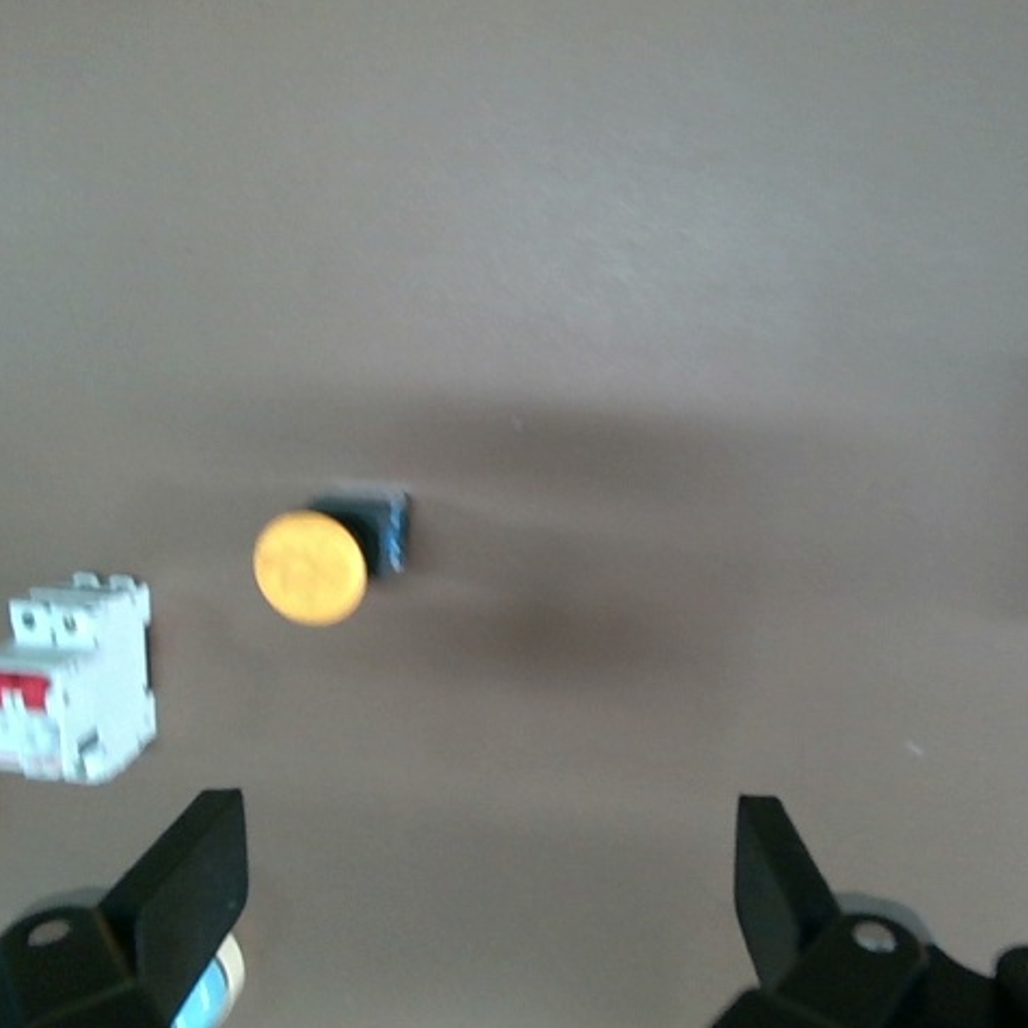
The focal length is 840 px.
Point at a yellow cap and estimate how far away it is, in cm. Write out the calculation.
Location: (312, 564)
Edges: (253, 569), (366, 569)
Size in pixels = 366 - 253 = 113 px
Actual size: about 3.9 cm
Distance = focal length * actual size / size in pixels = 840 * 3.9 / 113 = 29.0 cm
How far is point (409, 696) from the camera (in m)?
0.381
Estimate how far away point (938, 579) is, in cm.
35.7
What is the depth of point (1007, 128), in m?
0.319
